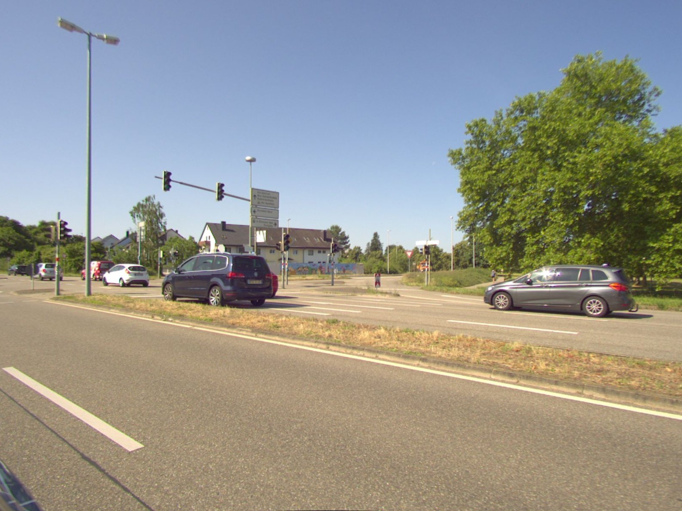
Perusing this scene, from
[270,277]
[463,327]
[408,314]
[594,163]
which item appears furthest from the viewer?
[594,163]

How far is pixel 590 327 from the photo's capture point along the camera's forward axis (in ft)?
33.5

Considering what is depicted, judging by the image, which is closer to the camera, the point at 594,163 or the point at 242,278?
the point at 242,278

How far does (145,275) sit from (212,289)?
601 inches

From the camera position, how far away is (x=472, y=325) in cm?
999

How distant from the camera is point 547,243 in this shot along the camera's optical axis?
31.7 metres

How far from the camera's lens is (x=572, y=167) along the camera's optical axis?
86.8ft

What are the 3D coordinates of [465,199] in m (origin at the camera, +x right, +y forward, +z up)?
(10.17, 35.17, 4.51)

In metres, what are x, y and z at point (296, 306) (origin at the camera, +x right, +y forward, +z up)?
(-1.54, 14.71, -1.72)

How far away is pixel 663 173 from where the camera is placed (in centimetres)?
2628

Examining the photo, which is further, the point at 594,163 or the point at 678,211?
the point at 678,211

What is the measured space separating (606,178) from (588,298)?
47.1ft

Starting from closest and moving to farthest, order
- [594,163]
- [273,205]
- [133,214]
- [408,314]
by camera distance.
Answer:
[408,314] → [594,163] → [273,205] → [133,214]

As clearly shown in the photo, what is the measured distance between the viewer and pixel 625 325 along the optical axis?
10.8 metres

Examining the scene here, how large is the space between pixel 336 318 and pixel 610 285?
27.7ft

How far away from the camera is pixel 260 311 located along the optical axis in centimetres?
1242

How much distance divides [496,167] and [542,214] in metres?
4.45

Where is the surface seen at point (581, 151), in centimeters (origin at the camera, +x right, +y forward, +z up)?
(1426, 2567, 602)

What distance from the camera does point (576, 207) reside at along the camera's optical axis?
26.9 m

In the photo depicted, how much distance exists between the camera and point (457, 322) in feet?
35.0

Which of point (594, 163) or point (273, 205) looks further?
point (273, 205)

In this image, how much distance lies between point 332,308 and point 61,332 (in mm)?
7689

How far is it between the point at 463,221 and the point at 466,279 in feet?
56.8
